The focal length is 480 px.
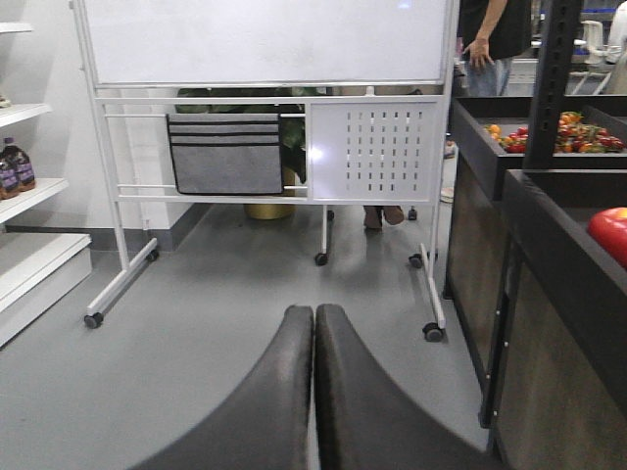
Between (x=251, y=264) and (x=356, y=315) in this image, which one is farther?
(x=251, y=264)

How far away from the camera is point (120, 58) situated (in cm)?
164.3

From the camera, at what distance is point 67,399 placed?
143.9cm

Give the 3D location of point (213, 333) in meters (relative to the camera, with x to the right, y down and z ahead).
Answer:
(-0.344, 0.399, 1.717)

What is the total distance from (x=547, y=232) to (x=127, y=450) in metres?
1.137

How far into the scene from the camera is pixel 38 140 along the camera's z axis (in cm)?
217.2

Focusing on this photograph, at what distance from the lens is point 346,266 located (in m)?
2.039

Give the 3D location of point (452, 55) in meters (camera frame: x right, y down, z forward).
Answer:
(0.439, -0.514, 1.511)

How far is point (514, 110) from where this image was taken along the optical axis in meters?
1.647

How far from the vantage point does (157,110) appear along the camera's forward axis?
78.51 inches

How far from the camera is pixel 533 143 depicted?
0.930 metres

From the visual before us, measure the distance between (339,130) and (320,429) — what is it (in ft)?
5.253

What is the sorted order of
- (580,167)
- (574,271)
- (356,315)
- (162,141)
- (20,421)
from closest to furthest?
(574,271) → (580,167) → (20,421) → (356,315) → (162,141)

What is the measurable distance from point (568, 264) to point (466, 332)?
950mm

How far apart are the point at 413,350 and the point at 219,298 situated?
79.5cm

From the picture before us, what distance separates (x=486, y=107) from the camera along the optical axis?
1.655 meters

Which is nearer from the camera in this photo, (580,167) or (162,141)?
(580,167)

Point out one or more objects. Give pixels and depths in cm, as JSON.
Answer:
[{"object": "wheeled whiteboard stand", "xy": [265, 44], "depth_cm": 157.1}]
